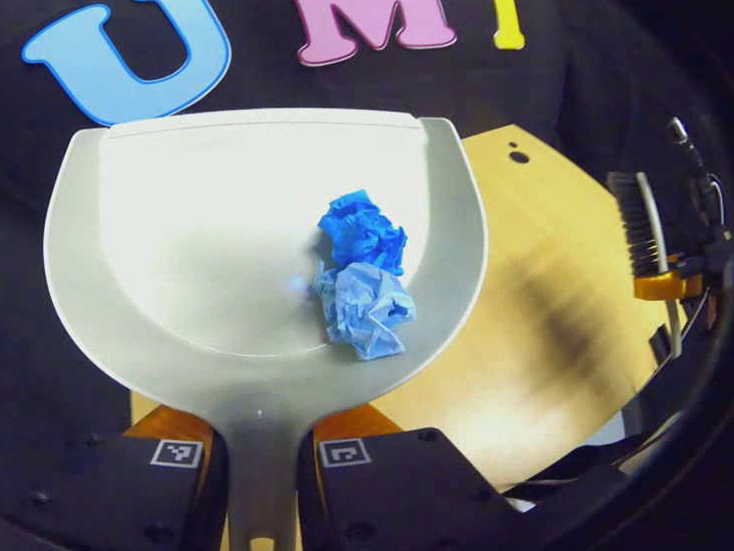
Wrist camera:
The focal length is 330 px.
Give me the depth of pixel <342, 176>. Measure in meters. 0.147m
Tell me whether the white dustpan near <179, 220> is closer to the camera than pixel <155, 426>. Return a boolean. false
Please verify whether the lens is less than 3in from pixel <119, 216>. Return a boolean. false
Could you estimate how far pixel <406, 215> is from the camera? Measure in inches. 6.2in
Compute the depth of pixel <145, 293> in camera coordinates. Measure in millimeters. 120mm
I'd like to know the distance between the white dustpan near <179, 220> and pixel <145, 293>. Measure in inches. 1.7in
